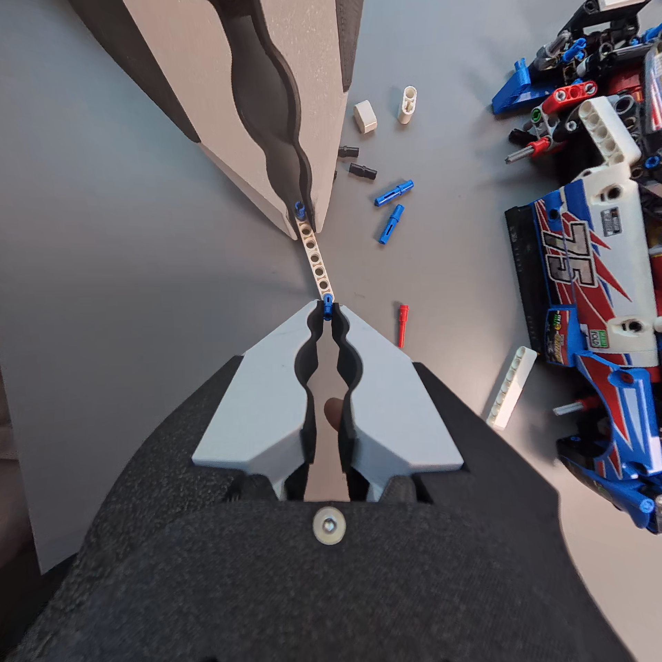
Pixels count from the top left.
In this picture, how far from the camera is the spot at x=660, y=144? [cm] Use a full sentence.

The picture puts the spot at x=660, y=144 at a depth of 12.4cm.

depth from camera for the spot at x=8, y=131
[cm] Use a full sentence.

From the lens, the spot at x=8, y=131 is about 15.0cm away.

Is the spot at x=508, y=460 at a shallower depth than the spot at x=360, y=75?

yes

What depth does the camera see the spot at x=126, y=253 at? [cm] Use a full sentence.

From the viewpoint of this photo, the spot at x=126, y=253 is 15.9cm away.

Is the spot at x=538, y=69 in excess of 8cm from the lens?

yes

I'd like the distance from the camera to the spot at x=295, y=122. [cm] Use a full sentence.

The picture puts the spot at x=295, y=122 at a depth of 11.4cm.

